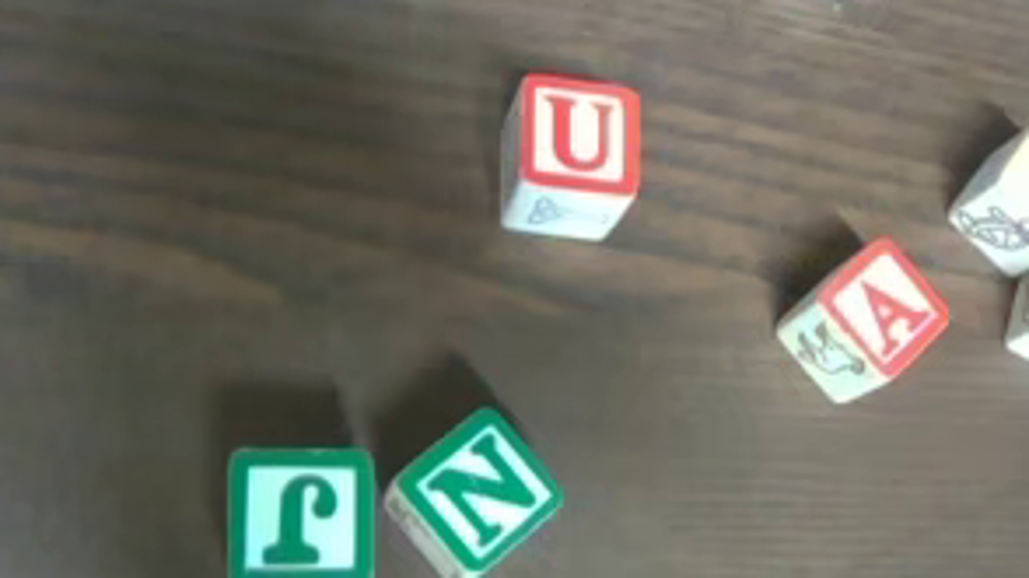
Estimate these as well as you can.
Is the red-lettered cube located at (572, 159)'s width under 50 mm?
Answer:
yes
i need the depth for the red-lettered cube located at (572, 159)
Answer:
28.3 cm
